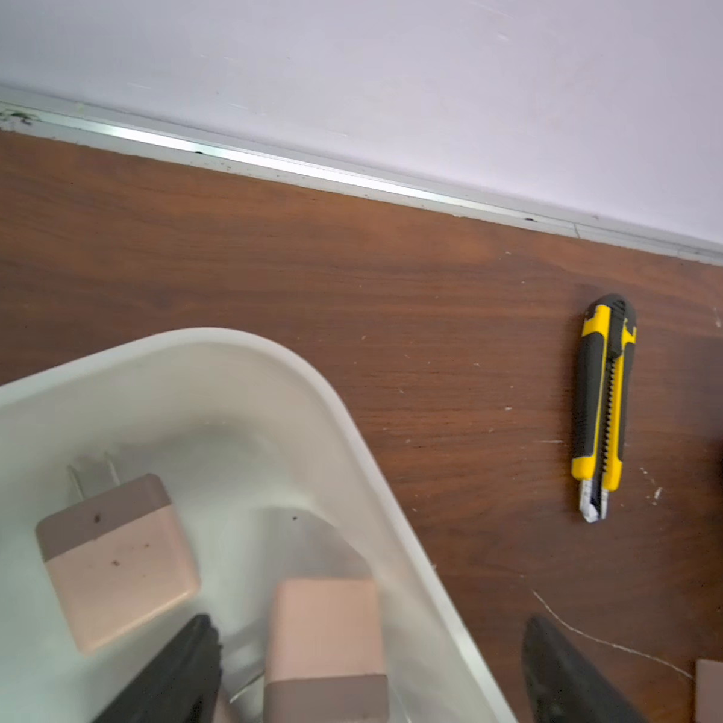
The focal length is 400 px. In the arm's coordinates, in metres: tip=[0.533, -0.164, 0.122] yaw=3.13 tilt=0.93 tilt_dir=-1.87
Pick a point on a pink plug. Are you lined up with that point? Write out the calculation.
Pink plug: at (326, 645)
Where the gripper would land if lowered vertically: (301, 607)
Error right in the picture ~ 0.009 m
Error up in the picture ~ -0.012 m
Picture right, in the arm's axes = (cos(yaw), sin(yaw)) = (cos(3.13), sin(3.13)) = (-1.000, 0.012)
Picture up, in the arm's axes = (-sin(yaw), cos(yaw)) = (-0.012, -1.000)
Move = error right * picture right + error up * picture up = 0.009 * (-1.000, 0.012) + (-0.012) * (-0.012, -1.000) = (-0.009, 0.012) m
Target = tip + move = (0.533, -0.164) + (-0.009, 0.012) = (0.524, -0.152) m
Length of the move = sqrt((-0.009)**2 + 0.012**2) = 0.015 m
Lined up (within 0.02 m)? 0.015 < 0.02, so yes
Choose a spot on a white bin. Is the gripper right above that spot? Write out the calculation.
White bin: at (335, 401)
Where the gripper would land if lowered vertically: (301, 607)
Error right in the picture ~ 0.000 m
Error up in the picture ~ 0.064 m
Picture right, in the arm's axes = (cos(yaw), sin(yaw)) = (cos(3.13), sin(3.13)) = (-1.000, 0.012)
Picture up, in the arm's axes = (-sin(yaw), cos(yaw)) = (-0.012, -1.000)
Move = error right * picture right + error up * picture up = 0.000 * (-1.000, 0.012) + 0.064 * (-0.012, -1.000) = (-0.001, -0.064) m
Target = tip + move = (0.533, -0.164) + (-0.001, -0.064) = (0.532, -0.228) m
Length of the move = sqrt((-0.001)**2 + (-0.064)**2) = 0.064 m
Lined up (within 0.02 m)? 0.064 >= 0.02, so no
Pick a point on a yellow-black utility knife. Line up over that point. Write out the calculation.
Yellow-black utility knife: at (602, 407)
Where the gripper would land if lowered vertically: (301, 607)
Error right in the picture ~ 0.197 m
Error up in the picture ~ 0.106 m
Picture right, in the arm's axes = (cos(yaw), sin(yaw)) = (cos(3.13), sin(3.13)) = (-1.000, 0.012)
Picture up, in the arm's axes = (-sin(yaw), cos(yaw)) = (-0.012, -1.000)
Move = error right * picture right + error up * picture up = 0.197 * (-1.000, 0.012) + 0.106 * (-0.012, -1.000) = (-0.198, -0.104) m
Target = tip + move = (0.533, -0.164) + (-0.198, -0.104) = (0.335, -0.268) m
Length of the move = sqrt((-0.198)**2 + (-0.104)**2) = 0.224 m
Lined up to begin with (within 0.02 m)? 0.224 >= 0.02, so no
